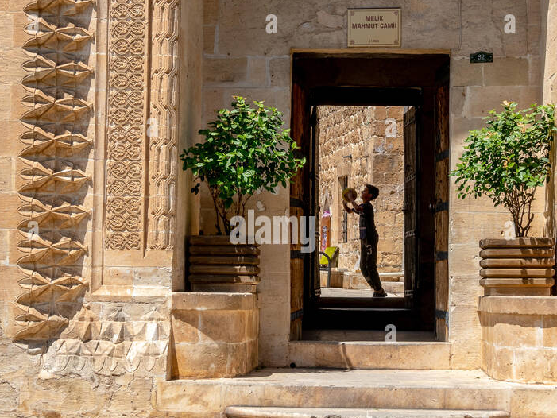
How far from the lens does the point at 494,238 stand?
8.04 metres

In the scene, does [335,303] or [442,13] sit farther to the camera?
[335,303]

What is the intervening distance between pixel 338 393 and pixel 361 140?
16.5 metres

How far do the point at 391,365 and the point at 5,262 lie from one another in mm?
3425

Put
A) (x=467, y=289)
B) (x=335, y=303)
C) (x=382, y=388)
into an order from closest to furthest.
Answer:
(x=382, y=388)
(x=467, y=289)
(x=335, y=303)

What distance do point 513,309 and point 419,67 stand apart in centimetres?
358

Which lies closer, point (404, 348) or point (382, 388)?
point (382, 388)

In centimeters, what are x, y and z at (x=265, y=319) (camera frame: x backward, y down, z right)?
(-857, 98, -11)

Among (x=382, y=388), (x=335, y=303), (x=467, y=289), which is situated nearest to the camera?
(x=382, y=388)

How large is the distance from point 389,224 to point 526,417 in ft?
50.3

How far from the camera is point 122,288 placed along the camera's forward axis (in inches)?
293

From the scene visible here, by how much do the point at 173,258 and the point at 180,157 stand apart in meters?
0.85

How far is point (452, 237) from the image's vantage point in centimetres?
853

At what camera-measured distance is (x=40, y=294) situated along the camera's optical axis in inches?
291

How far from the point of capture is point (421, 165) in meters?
11.0

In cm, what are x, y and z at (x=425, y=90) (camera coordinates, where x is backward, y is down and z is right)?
(-1082, -132, 163)

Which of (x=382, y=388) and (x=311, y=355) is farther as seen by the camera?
(x=311, y=355)

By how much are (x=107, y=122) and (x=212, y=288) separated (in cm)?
156

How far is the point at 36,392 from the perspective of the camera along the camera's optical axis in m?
7.29

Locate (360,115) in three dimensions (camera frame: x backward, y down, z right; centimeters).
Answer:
(-2326, -222, 196)

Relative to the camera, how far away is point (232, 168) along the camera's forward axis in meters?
7.65

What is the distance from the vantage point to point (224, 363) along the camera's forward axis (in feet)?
24.5

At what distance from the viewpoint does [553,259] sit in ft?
25.3
